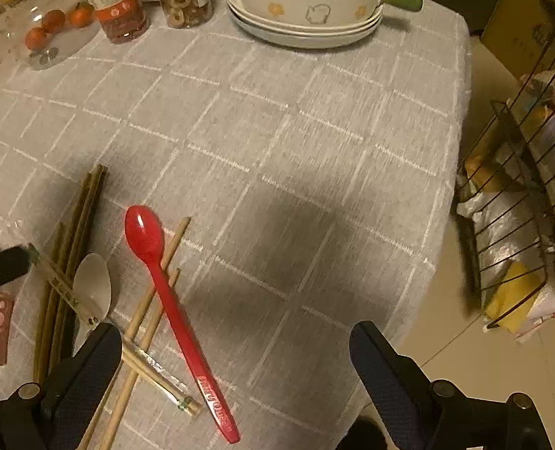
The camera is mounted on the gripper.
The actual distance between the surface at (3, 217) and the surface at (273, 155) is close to 28.1 centimetres.
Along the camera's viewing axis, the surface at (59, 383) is 6.2 centimetres out.
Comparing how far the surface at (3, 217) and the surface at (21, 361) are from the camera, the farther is the surface at (3, 217).
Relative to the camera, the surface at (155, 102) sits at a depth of 27.1 centimetres.
